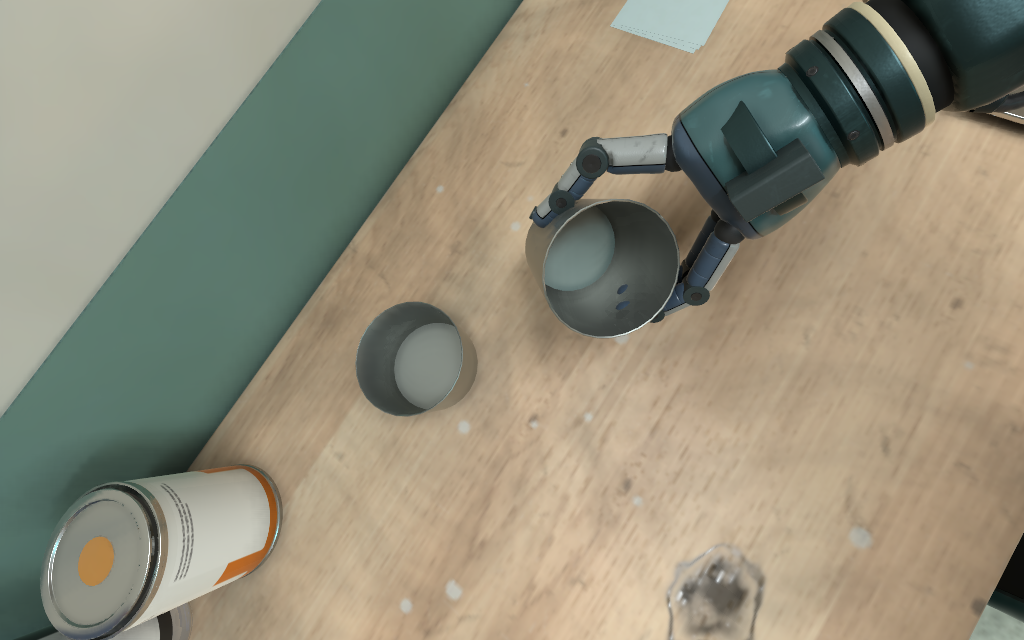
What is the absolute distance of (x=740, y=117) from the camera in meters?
0.171

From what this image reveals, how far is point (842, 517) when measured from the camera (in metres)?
0.303

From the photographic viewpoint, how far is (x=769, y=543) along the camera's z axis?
30.9 cm

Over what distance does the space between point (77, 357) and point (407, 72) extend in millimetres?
368

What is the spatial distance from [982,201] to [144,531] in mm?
709

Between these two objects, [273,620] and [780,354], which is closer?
[780,354]

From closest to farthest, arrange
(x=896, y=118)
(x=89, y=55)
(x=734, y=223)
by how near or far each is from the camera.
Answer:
(x=896, y=118)
(x=734, y=223)
(x=89, y=55)

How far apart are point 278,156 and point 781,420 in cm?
47.6

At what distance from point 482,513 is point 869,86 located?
371mm

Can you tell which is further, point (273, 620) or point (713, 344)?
point (273, 620)

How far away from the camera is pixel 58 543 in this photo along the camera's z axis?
0.301 metres

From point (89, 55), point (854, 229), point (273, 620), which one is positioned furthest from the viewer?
point (273, 620)

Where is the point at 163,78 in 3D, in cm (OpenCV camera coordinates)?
(-22.3, -15.4, 25.3)

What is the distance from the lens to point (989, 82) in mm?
138

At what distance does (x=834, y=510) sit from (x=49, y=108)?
22.72 inches

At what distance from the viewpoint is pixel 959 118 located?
1.152 feet

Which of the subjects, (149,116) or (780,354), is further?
(780,354)

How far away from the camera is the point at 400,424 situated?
1.287 ft

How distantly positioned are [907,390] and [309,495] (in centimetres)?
53.4

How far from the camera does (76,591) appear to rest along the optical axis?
0.948 feet

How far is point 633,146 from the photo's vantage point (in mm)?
202

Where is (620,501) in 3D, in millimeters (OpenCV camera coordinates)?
(92, 154, 337)

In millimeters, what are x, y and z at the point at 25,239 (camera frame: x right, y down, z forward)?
(-294, -49, 240)
